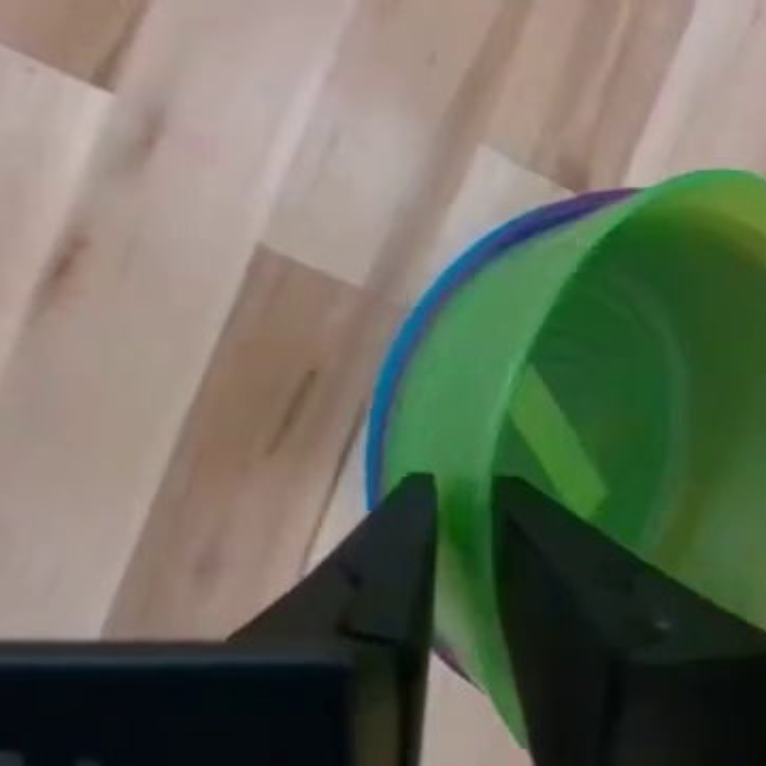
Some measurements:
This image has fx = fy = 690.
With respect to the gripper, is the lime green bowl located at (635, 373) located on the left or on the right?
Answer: right
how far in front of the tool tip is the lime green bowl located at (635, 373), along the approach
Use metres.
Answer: 0.082
